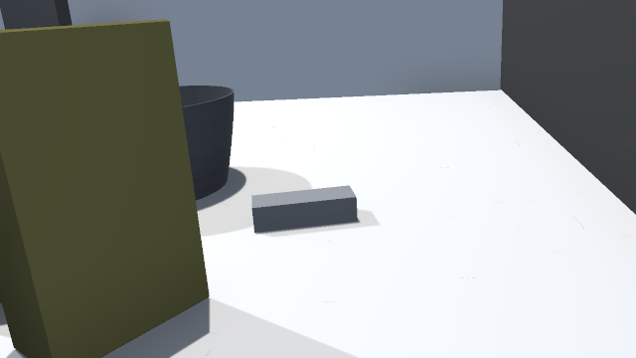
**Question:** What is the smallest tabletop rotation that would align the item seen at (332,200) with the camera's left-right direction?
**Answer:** 7 degrees

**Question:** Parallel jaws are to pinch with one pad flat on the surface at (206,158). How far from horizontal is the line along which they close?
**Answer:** 12 degrees

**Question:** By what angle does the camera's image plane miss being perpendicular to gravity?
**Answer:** 73 degrees

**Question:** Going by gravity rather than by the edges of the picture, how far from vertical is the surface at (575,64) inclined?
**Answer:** 0 degrees

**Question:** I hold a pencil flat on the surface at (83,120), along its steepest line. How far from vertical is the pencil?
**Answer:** 0 degrees

